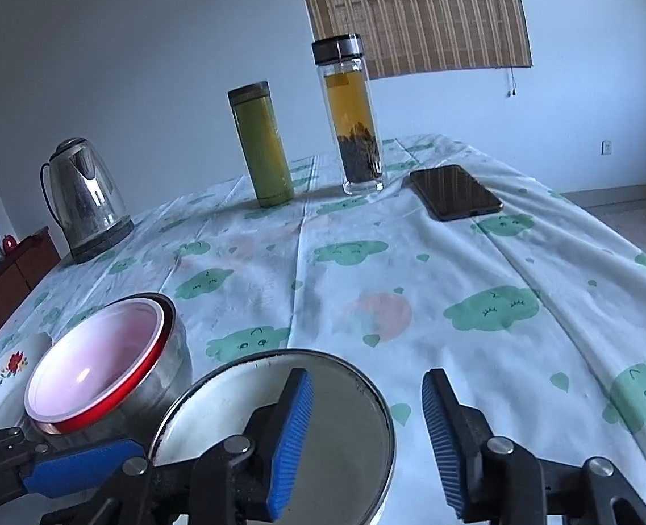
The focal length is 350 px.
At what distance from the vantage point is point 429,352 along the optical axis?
0.640 feet

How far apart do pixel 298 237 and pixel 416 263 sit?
14.2 cm

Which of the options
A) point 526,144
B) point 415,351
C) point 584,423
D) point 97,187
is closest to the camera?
point 584,423

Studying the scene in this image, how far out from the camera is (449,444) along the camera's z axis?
77 mm

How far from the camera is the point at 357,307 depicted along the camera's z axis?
25.1 cm

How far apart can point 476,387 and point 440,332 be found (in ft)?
0.163

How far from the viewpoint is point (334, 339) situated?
8.86 inches

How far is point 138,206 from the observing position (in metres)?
1.883

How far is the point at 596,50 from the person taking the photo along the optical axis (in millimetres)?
1326

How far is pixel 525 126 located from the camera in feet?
5.379

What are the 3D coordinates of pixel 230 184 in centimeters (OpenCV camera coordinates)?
(-19.8, -16.7, 71.6)

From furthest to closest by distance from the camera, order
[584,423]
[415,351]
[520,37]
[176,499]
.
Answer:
[520,37], [415,351], [584,423], [176,499]

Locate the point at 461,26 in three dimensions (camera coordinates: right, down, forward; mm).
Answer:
(671, -1257, 1419)

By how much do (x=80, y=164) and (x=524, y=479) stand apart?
74.7cm

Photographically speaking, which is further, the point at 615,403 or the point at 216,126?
the point at 216,126

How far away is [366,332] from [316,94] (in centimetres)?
165.5

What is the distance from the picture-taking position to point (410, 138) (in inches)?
27.86

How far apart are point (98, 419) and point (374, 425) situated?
12.8 cm

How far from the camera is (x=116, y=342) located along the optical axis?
218mm

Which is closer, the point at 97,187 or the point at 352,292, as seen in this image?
the point at 352,292

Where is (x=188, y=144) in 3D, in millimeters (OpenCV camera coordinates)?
(-736, -641, 1713)

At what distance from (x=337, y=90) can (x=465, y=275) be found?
0.293 meters

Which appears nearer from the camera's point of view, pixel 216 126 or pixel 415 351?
pixel 415 351
